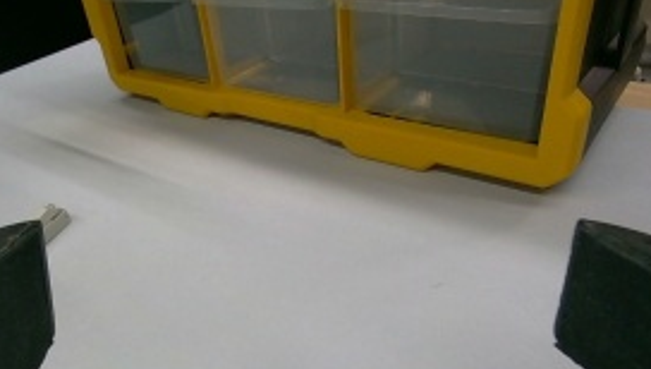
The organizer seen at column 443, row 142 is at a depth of 303 mm.
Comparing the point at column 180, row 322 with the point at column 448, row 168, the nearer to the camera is the point at column 180, row 322.
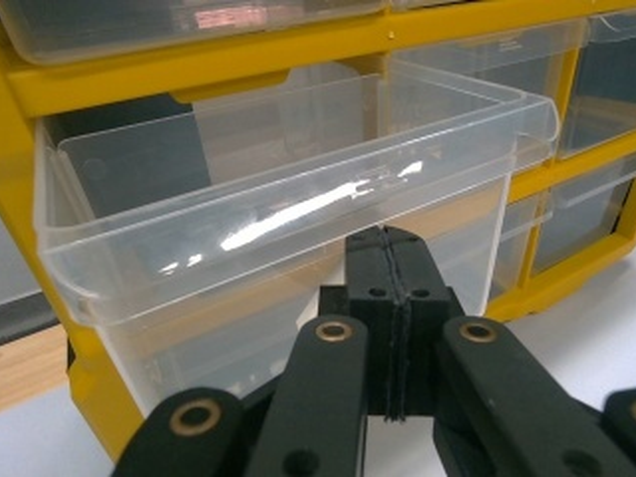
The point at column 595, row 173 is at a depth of 275 mm.
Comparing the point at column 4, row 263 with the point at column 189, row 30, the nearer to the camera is the point at column 189, row 30.
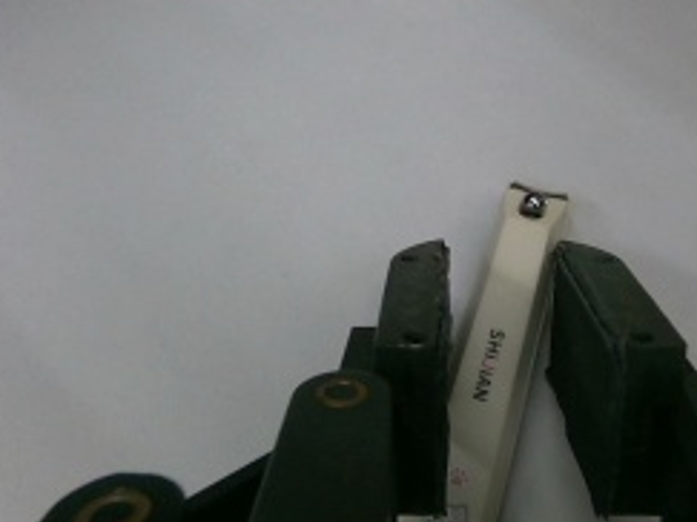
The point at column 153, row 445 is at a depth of 119 mm.
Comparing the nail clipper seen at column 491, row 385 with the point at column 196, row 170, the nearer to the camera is the nail clipper seen at column 491, row 385.
